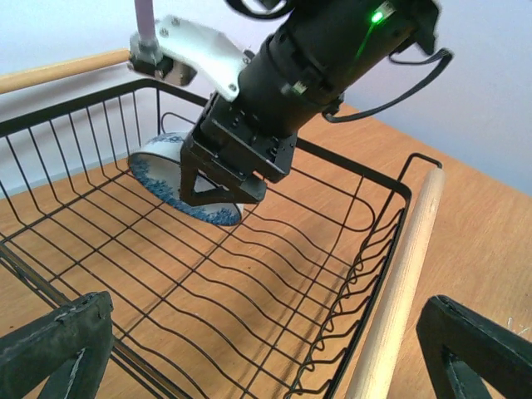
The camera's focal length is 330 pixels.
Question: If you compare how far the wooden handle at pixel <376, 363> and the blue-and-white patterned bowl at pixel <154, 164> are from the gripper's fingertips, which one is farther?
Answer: The blue-and-white patterned bowl.

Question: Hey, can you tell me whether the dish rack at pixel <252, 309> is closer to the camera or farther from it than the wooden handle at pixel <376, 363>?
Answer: Farther.

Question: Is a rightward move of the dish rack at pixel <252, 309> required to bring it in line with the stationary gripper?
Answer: Yes.

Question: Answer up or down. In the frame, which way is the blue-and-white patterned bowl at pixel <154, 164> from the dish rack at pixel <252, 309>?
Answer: Up.

